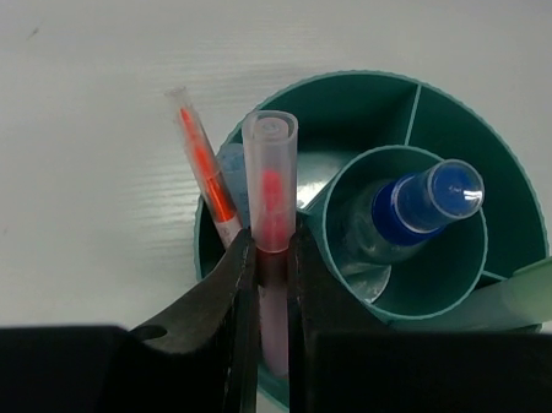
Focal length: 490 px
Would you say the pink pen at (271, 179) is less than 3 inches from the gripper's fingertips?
yes
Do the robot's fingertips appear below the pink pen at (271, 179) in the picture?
yes
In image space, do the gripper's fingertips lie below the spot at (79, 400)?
no
